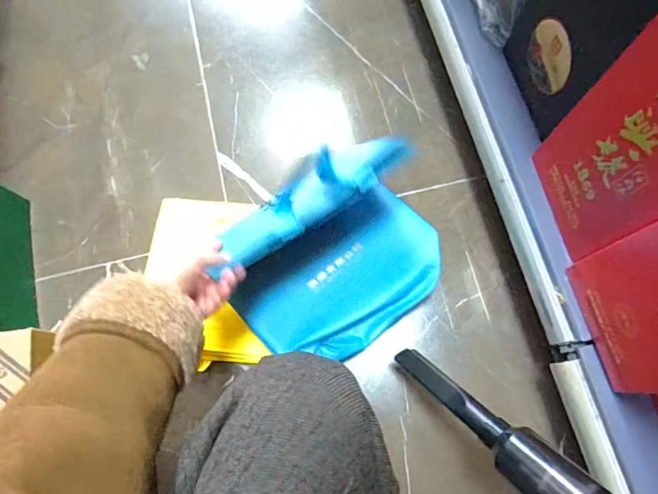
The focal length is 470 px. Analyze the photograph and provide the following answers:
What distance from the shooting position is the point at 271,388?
35.8cm

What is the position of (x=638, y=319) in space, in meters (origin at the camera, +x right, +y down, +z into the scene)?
(0.287, 0.067, 0.431)

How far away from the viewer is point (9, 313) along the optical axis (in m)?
0.610

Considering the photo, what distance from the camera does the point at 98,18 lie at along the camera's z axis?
0.813 metres

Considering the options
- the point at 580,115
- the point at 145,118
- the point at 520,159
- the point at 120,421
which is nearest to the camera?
the point at 120,421

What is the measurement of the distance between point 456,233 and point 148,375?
0.472 meters

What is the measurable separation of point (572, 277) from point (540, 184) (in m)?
0.118

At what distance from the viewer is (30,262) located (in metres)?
0.680

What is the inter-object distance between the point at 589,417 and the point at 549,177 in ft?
0.891

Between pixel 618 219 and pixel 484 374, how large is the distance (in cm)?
28.0

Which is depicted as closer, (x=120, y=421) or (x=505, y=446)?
(x=120, y=421)

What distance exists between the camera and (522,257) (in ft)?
1.920

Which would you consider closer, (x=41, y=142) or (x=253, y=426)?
(x=253, y=426)

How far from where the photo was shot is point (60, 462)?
30.4cm

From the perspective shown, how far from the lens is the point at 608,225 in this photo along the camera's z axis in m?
0.469

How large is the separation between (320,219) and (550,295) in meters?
0.284

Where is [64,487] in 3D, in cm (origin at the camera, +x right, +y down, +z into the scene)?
(-16.7, 15.2, 29.9)

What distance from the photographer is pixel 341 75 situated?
762 millimetres

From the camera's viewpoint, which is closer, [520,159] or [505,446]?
[505,446]

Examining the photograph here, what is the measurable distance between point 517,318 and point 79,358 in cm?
54.0

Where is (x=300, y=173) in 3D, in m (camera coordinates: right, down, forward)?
(-0.034, -0.087, 0.561)

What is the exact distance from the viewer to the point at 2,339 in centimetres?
41.0

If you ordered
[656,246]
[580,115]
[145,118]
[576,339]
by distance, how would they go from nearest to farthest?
1. [656,246]
2. [580,115]
3. [576,339]
4. [145,118]
